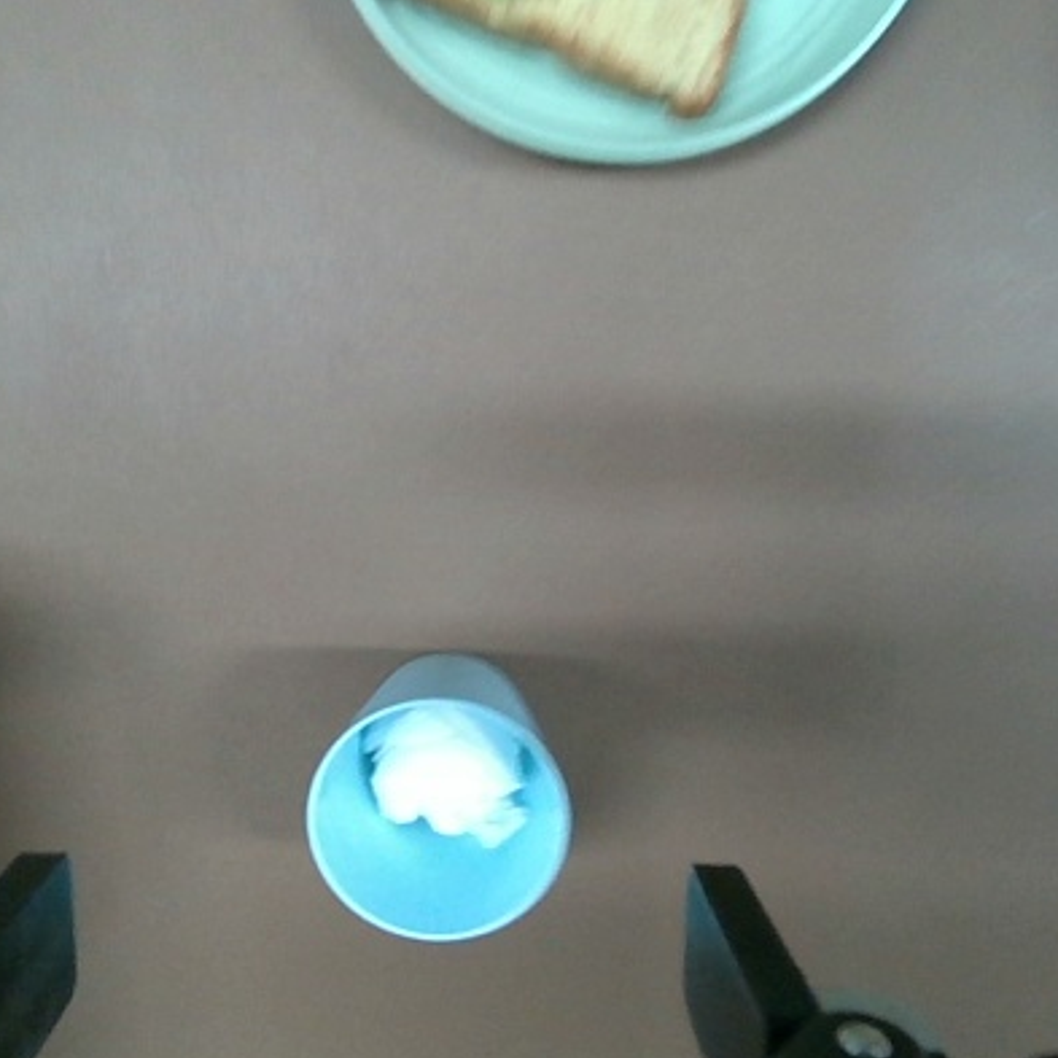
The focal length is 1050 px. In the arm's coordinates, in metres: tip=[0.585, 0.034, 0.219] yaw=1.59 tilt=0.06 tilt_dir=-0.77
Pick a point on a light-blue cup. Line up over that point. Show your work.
Light-blue cup: at (424, 884)
Spot straight below the gripper: (443, 620)
Offset right in the image ~ -0.005 m
Offset up in the image ~ -0.076 m
Image right, in the arm's axes = (cos(yaw), sin(yaw)) = (cos(1.59), sin(1.59)) = (-0.019, 1.000)
Image up, in the arm's axes = (-sin(yaw), cos(yaw)) = (-1.000, -0.019)
Move = offset right * image right + offset up * image up = -0.005 * (-0.019, 1.000) + (-0.076) * (-1.000, -0.019) = (0.076, -0.004) m
Target = tip + move = (0.585, 0.034) + (0.076, -0.004) = (0.661, 0.030) m
Distance to move = sqrt(0.076**2 + (-0.004)**2) = 0.076 m
Lined up to begin with (within 0.02 m)? 0.076 >= 0.02, so no
